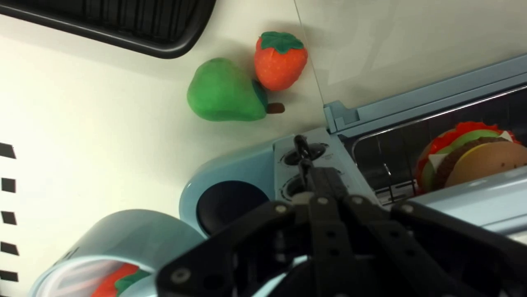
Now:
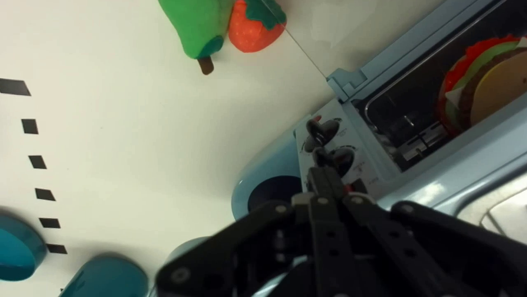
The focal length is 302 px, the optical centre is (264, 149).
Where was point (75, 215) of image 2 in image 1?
[35, 269]
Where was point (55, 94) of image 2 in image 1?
[39, 160]
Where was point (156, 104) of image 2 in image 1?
[135, 181]
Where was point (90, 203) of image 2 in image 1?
[53, 260]
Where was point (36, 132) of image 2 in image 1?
[13, 190]
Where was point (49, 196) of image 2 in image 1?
[12, 250]
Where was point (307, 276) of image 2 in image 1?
on the gripper
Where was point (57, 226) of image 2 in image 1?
[14, 278]
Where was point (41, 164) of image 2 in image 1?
[11, 219]
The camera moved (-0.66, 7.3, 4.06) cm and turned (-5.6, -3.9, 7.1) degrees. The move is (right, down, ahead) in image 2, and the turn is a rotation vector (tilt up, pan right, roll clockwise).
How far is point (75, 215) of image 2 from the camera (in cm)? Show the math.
In image 1: (35, 269)
Lens distortion: small
With the camera's turn undone = (35, 269) rotated by (5.6, 3.9, -7.1) degrees = (86, 255)
Shift in y = 255 - 215 = 40 px
Pixels from centre = 255 - 149 = 106 px
Depth = (focal length × move down - pixels from centre × move ahead) / shift = (302 × 7.3 - 106 × 4.06) / 40 = (2204.6 - 430.36) / 40 = 1774.24 / 40 = 44.4 cm
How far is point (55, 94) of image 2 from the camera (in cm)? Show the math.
In image 1: (39, 160)
Lens distortion: small
With the camera's turn undone = (39, 160) rotated by (5.6, 3.9, -7.1) degrees = (71, 156)
Shift in y = 156 - 94 = 62 px
Pixels from centre = 156 - 149 = 7 px
Depth = (focal length × move down - pixels from centre × move ahead) / shift = (302 × 7.3 - 7 × 4.06) / 62 = (2204.6 - 28.42) / 62 = 2176.18 / 62 = 35.1 cm
